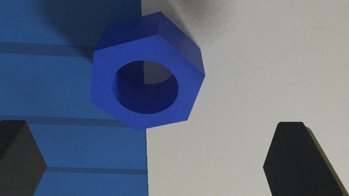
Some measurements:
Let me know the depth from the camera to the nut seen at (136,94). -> 11.0 cm
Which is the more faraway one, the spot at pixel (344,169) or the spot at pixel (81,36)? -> The spot at pixel (344,169)
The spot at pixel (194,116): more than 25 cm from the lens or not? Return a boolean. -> False
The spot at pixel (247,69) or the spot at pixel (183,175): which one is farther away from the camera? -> The spot at pixel (183,175)
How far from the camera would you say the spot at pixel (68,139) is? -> 14.2 cm
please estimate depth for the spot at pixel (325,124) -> 13.6 cm
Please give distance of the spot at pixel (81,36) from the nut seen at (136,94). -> 3.2 cm
